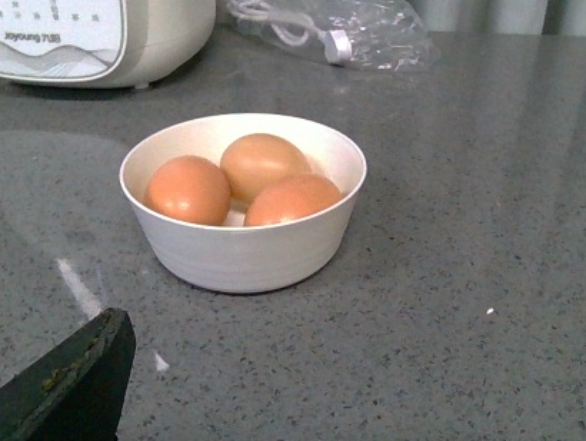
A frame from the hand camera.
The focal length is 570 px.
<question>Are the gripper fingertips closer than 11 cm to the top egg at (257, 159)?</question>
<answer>no</answer>
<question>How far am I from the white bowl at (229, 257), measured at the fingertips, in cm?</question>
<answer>It's 14.7 cm.</answer>
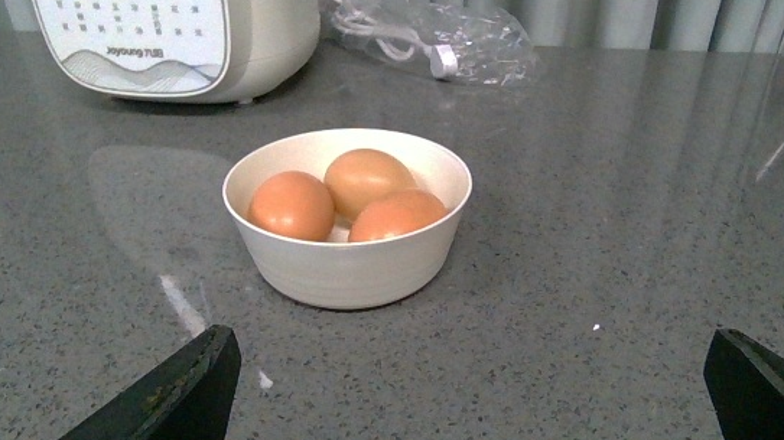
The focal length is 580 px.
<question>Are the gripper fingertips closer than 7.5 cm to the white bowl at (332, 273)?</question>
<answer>no</answer>
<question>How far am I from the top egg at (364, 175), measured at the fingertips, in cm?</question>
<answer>It's 20.3 cm.</answer>
